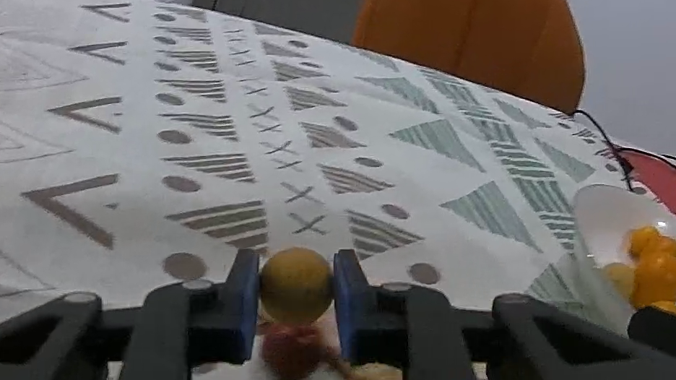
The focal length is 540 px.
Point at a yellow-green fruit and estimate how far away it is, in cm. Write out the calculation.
Position in the image: (294, 279)
Endpoints: (296, 248), (296, 324)
Size in pixels = 324 - 248 = 76 px
Real size ~ 2.0 cm
Distance = focal length * real size / size in pixels = 540 * 2.0 / 76 = 14.2 cm
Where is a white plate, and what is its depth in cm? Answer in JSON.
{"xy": [607, 212], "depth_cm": 35.6}
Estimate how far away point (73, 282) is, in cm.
19.5
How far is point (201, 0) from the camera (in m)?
1.712
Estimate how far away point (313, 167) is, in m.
0.320
